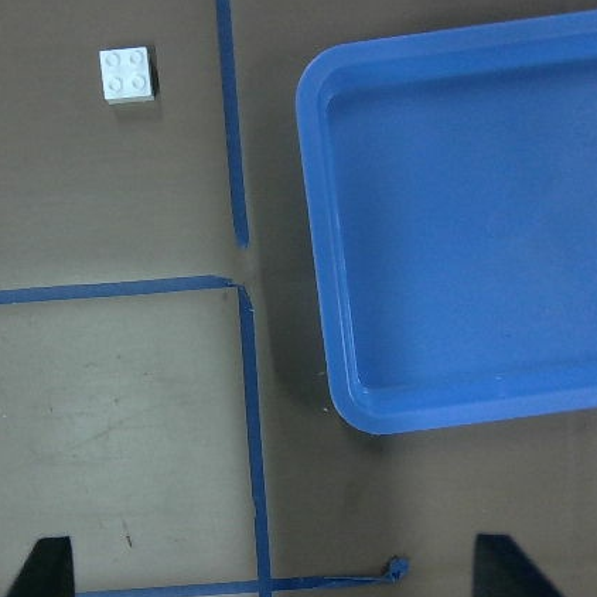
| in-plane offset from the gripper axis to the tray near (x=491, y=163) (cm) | right by 17.4, then up by 12.4 |
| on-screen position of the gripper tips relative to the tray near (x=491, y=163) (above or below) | below |
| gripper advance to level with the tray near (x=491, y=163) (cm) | 32.4 |
